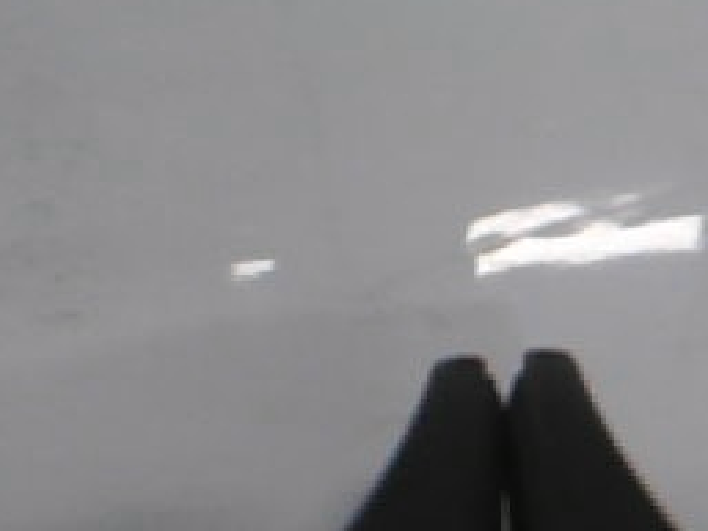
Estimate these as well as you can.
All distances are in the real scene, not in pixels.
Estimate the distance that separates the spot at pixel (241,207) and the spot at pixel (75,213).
1.8 centimeters
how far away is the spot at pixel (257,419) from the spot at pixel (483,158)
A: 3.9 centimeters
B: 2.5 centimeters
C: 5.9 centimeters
A
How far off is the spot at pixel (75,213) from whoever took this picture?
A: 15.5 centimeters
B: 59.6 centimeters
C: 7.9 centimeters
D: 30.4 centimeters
A
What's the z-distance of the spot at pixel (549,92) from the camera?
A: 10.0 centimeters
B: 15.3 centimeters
B
